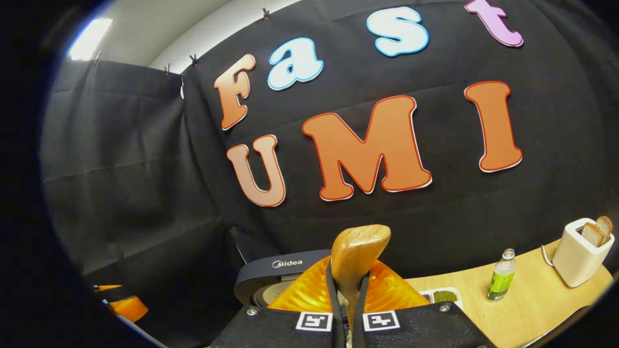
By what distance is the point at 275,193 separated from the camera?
2.620 ft

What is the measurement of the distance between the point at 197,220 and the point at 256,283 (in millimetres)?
826

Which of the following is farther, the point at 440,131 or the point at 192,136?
the point at 192,136

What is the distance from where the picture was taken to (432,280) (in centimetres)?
52.7

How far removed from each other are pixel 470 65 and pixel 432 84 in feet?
0.528

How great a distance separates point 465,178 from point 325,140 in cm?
45.1

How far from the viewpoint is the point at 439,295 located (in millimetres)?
423

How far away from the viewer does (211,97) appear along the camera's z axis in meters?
0.882

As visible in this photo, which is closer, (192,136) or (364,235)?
(364,235)

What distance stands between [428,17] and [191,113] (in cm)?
120.2

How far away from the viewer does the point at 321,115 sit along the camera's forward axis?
0.633 meters

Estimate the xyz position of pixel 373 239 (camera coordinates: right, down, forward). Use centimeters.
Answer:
(3.4, 4.2, 10.6)

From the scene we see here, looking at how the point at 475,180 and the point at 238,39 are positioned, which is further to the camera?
the point at 238,39

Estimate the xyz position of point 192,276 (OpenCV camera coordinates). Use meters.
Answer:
(-0.555, 0.527, 0.720)

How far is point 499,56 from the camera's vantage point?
33.2cm

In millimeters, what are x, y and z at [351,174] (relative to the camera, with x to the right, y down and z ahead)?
(128, 2, 623)

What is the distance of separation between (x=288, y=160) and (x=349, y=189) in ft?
0.804

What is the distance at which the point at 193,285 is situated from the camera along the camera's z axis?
70.2 centimetres

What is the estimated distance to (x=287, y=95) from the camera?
68.6cm

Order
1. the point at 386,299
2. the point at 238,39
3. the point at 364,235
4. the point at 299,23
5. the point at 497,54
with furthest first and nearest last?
the point at 238,39, the point at 299,23, the point at 497,54, the point at 364,235, the point at 386,299

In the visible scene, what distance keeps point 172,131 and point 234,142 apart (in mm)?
419

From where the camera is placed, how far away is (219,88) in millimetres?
842

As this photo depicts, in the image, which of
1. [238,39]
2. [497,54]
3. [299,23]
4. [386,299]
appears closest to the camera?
[386,299]
